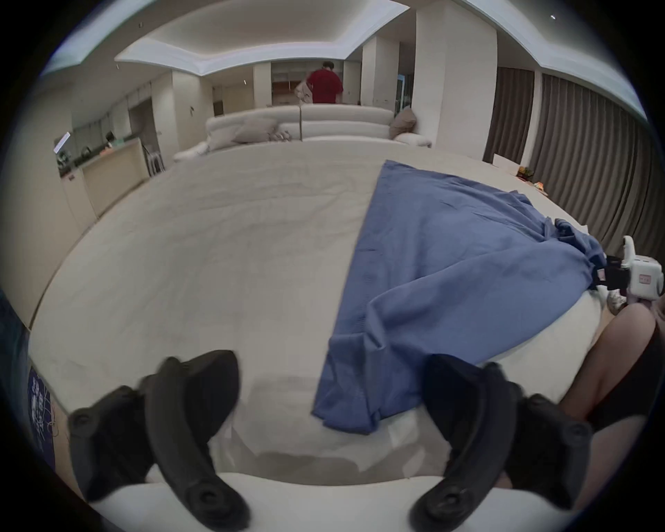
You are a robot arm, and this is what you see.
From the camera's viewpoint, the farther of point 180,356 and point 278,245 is point 278,245.
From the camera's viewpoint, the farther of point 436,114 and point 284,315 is point 436,114.
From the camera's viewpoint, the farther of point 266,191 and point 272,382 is point 266,191.
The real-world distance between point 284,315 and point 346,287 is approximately 0.052 m.
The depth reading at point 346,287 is 0.154 m.
